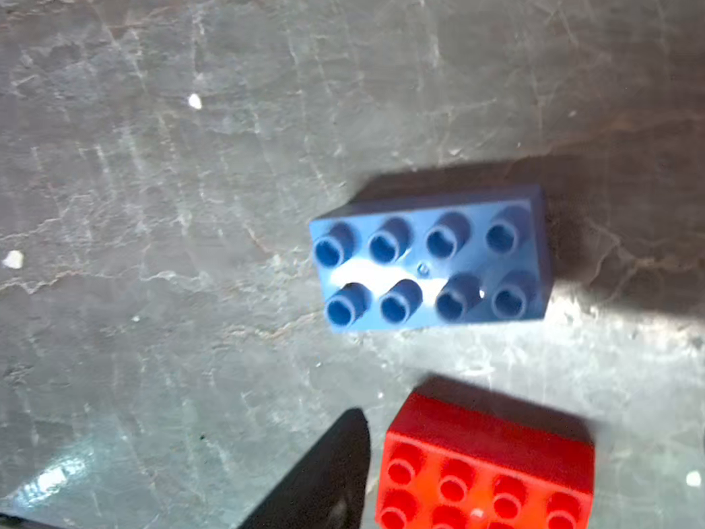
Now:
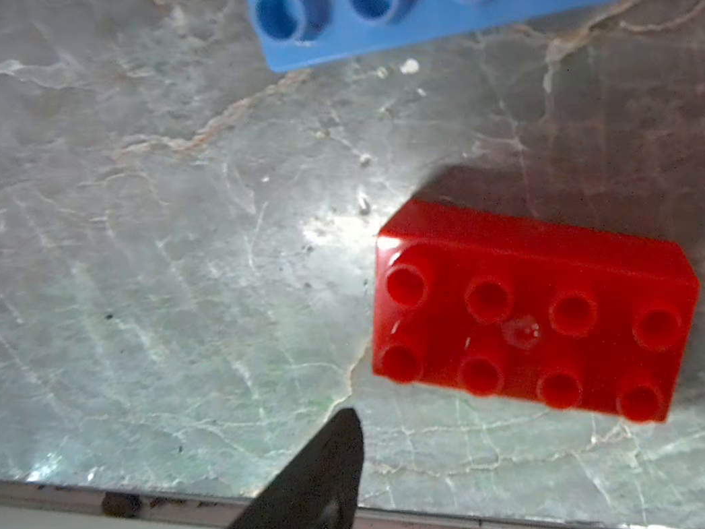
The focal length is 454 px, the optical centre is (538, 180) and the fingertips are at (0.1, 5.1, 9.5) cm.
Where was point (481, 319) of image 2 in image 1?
[446, 503]
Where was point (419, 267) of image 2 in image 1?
[409, 462]
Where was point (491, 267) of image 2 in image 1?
[455, 470]
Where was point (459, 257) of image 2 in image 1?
[435, 459]
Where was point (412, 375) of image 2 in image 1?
out of view
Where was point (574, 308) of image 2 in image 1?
[505, 505]
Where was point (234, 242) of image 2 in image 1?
[292, 402]
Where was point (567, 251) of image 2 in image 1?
[507, 462]
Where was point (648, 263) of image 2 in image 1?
[560, 476]
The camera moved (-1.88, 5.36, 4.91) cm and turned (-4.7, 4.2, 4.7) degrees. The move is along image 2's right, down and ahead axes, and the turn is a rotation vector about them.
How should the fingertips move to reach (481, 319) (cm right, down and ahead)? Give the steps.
Same point in image 1: (446, 503)
Lens distortion: small, but non-square pixels can throw off triangulation
Estimated depth ≈ 8.9 cm
Right of the camera ≈ -1.1 cm
Down from the camera ≈ 2.5 cm
Offset = (right, down, depth) - fingertips = (-1.1, 2.5, 8.9) - (0.1, 5.1, 9.5) = (-1.2, -2.6, -0.6) cm
Between the fingers? no
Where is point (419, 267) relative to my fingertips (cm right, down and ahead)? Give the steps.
Same point in image 1: (409, 462)
Lens distortion: small, but non-square pixels can throw off triangulation
Estimated depth ≈ 8.7 cm
Right of the camera = (x - centre x) · depth / focal length = (419 - 538) · 8.7 / 454 = -2.3 cm
Down from the camera = (y - centre y) · depth / focal length = (267 - 180) · 8.7 / 454 = 1.7 cm
Offset = (right, down, depth) - fingertips = (-2.3, 1.7, 8.7) - (0.1, 5.1, 9.5) = (-2.4, -3.4, -0.8) cm
Between the fingers? no
